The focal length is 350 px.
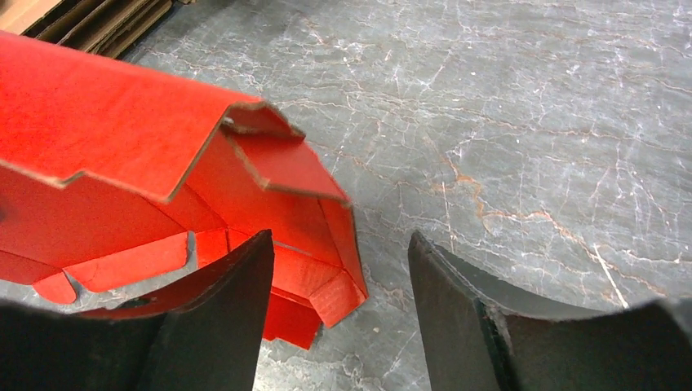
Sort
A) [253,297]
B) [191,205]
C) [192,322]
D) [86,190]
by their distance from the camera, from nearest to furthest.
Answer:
[192,322] < [253,297] < [86,190] < [191,205]

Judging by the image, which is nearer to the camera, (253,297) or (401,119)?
(253,297)

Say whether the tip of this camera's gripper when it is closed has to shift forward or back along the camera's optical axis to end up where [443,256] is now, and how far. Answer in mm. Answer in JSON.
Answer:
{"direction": "back", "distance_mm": 39}

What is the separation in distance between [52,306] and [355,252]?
19.6 cm

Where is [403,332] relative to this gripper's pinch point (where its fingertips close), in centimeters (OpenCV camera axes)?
(3.3, 5.6, 3.8)

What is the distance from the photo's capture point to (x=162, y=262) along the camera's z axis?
0.710ft

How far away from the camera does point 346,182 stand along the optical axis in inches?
9.07

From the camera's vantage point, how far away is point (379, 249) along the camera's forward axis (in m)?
0.209

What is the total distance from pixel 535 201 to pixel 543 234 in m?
0.020

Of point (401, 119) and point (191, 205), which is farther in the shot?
point (401, 119)

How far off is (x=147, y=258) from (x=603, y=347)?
0.758 feet

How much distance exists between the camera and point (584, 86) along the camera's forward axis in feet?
0.780

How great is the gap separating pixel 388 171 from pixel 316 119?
2.68 inches

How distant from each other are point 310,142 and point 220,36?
146 millimetres

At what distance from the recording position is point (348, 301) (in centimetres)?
19.4

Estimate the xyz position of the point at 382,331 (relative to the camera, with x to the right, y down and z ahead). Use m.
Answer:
(0.020, 0.073, 0.189)

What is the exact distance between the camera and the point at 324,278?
0.199m

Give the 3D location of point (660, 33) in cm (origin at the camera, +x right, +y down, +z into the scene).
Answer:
(22.4, -11.6, 24.8)

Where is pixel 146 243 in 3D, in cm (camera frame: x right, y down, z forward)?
(-12.0, 2.8, 21.3)

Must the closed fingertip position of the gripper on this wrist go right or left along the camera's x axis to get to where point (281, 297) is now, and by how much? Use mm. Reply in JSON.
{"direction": "left", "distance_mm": 34}

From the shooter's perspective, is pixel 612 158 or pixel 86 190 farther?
pixel 612 158

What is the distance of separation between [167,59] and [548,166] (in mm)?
309

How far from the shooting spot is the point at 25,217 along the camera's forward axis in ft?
0.530

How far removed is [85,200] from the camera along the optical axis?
16.3cm

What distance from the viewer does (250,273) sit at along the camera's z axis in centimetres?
11.2

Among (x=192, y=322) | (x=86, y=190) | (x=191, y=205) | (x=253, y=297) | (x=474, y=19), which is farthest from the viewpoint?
(x=474, y=19)

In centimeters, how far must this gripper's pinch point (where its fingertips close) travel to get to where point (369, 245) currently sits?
6.4
